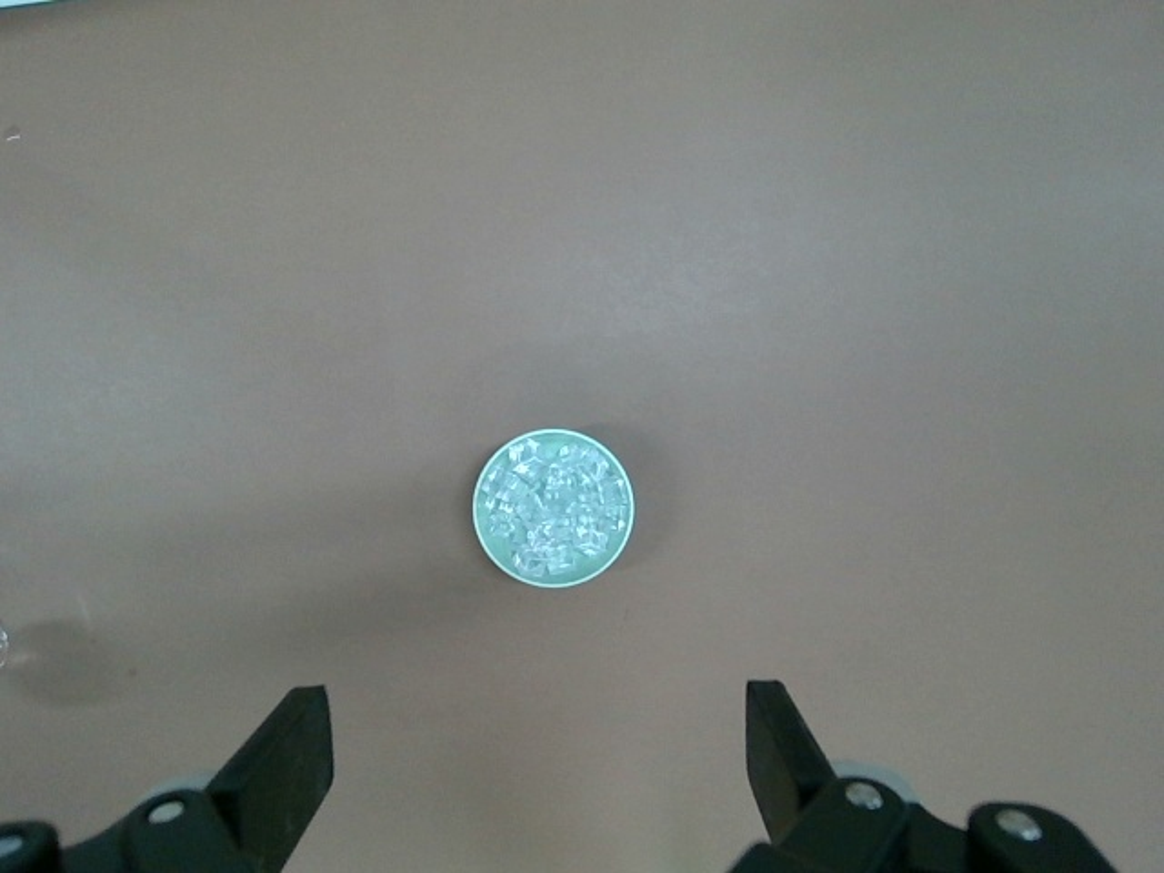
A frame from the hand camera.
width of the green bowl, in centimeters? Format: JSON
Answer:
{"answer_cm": 13.5}
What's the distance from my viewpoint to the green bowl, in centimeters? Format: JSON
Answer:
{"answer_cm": 60.1}
